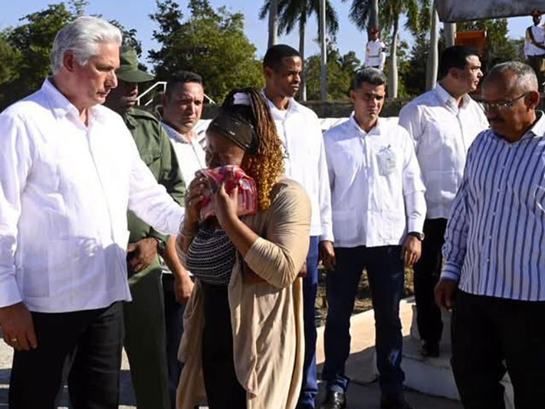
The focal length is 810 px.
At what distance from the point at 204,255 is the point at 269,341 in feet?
1.35

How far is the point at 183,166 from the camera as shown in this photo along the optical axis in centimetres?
461

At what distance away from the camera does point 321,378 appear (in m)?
5.48

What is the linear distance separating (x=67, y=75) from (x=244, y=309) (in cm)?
111

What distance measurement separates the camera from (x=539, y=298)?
3464mm

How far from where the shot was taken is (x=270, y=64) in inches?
189

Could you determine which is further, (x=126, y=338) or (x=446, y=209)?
(x=446, y=209)

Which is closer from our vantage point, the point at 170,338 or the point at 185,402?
the point at 185,402

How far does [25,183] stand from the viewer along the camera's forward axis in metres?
2.95

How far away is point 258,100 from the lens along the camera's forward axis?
10.6 feet

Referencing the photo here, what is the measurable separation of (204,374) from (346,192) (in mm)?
2051

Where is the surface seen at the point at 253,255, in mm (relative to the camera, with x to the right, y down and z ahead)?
(-70, 186, 2936)

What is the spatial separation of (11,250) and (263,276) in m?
0.91

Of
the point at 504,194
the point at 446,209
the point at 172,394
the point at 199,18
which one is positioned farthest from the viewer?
the point at 199,18

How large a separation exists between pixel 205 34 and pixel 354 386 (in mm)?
39207

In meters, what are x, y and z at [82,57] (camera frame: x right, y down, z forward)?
(-0.71, -0.55, 3.02)

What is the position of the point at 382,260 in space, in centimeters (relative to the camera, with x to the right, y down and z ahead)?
(67, 34, 489)

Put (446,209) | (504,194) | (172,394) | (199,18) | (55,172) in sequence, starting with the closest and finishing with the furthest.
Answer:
(55,172)
(504,194)
(172,394)
(446,209)
(199,18)

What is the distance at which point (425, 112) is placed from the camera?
5316 mm

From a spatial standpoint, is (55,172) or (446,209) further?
(446,209)

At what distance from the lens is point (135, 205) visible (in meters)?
3.63

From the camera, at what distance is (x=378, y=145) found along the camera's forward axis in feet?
16.2

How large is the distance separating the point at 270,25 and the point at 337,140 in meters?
37.9
